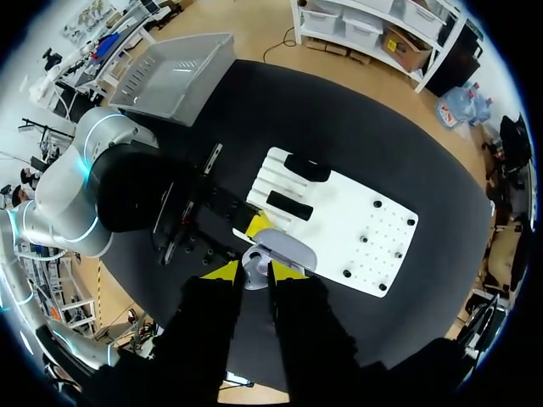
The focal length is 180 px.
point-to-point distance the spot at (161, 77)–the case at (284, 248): 572 millimeters
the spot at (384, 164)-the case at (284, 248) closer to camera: the case at (284, 248)
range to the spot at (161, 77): 386 millimeters
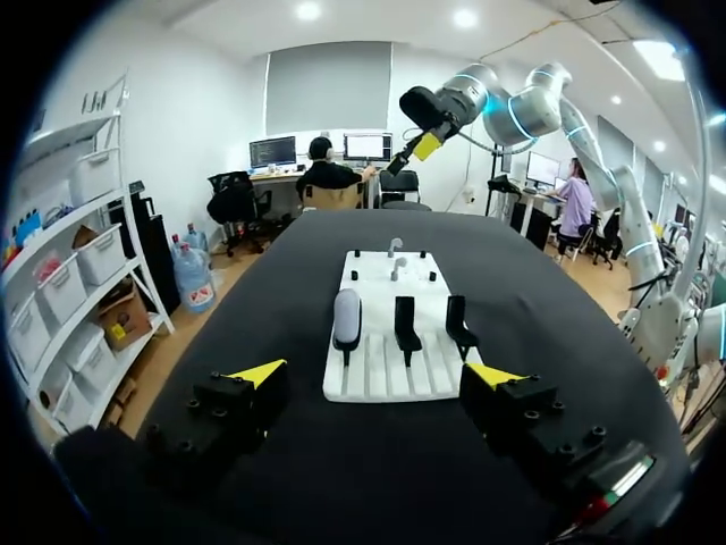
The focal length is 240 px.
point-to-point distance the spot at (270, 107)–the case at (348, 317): 3210 millimeters
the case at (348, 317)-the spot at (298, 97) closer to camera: the case at (348, 317)
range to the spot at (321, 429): 166 millimeters
